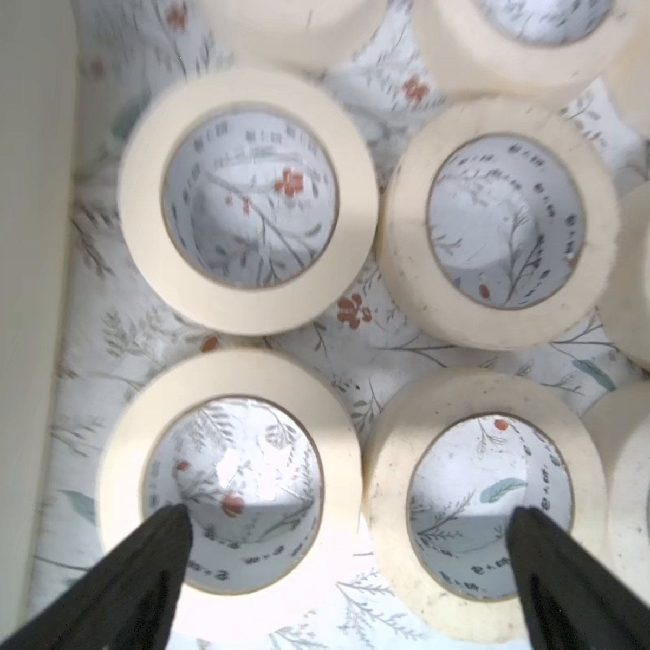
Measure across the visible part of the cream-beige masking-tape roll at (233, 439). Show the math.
Real size ≈ 12.3 cm
Edges: (147, 386), (326, 596)
Size in pixels = √((326 - 147)² + (596 - 386)²) = 276 px
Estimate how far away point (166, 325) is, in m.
0.20
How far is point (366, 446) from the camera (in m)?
0.20
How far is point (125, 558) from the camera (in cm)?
7.4
